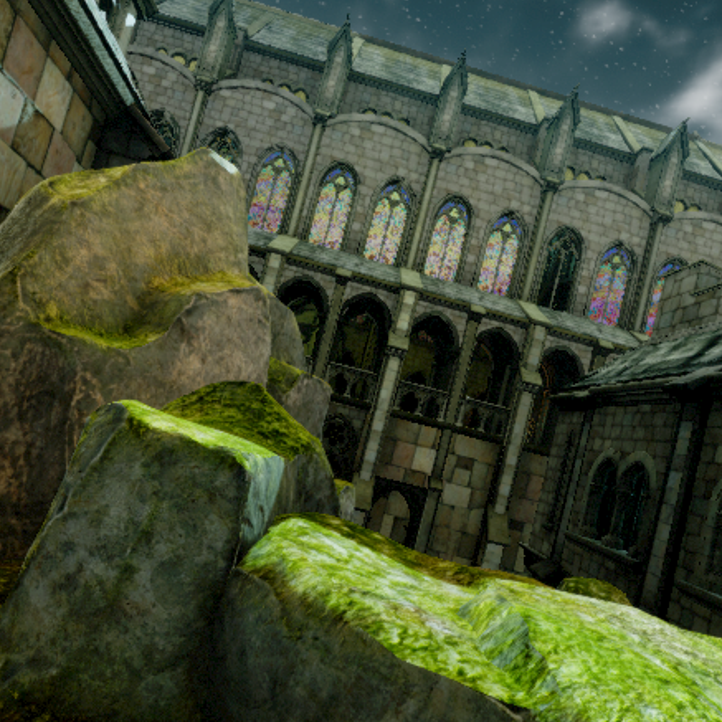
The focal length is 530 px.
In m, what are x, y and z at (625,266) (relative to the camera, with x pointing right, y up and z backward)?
(13.78, 4.80, -28.27)

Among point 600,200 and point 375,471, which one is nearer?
point 375,471

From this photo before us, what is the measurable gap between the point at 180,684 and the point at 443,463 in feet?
71.0

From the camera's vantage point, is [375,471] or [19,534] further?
[375,471]

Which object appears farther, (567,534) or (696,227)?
(696,227)

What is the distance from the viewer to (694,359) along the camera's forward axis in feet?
34.3

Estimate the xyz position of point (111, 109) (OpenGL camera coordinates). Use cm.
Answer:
(-357, 356, -786)

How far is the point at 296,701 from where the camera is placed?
1.60 meters

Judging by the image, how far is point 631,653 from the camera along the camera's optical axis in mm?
1649

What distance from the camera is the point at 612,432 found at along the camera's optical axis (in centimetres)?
1163

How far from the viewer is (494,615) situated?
182 cm

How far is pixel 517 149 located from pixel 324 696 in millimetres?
34331

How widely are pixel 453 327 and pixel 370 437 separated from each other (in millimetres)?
6222

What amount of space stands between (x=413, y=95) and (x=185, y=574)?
1327 inches

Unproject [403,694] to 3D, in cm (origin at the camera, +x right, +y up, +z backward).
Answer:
(12, -94, -142)

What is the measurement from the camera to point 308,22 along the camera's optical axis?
36.7 meters

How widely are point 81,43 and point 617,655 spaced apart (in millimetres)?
8066

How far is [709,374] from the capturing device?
886cm

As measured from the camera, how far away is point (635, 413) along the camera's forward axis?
11.0 metres

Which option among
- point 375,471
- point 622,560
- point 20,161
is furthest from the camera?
point 375,471

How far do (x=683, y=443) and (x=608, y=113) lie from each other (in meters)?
35.6

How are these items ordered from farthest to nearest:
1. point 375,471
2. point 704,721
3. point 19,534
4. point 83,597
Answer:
1. point 375,471
2. point 19,534
3. point 83,597
4. point 704,721

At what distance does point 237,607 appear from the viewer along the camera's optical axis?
1.96 m
